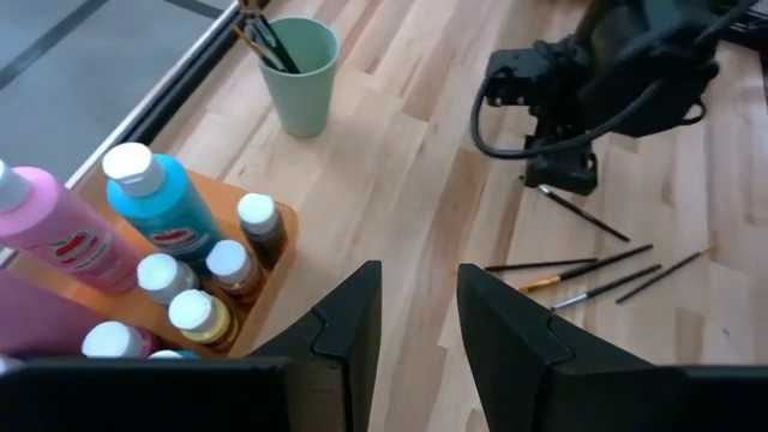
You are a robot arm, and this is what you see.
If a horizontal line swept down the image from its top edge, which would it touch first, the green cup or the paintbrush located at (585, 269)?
the green cup
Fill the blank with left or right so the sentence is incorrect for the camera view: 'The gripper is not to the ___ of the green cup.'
right
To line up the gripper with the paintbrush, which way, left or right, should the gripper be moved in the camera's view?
right
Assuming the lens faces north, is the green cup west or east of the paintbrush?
west
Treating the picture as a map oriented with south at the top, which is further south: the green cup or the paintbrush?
the green cup
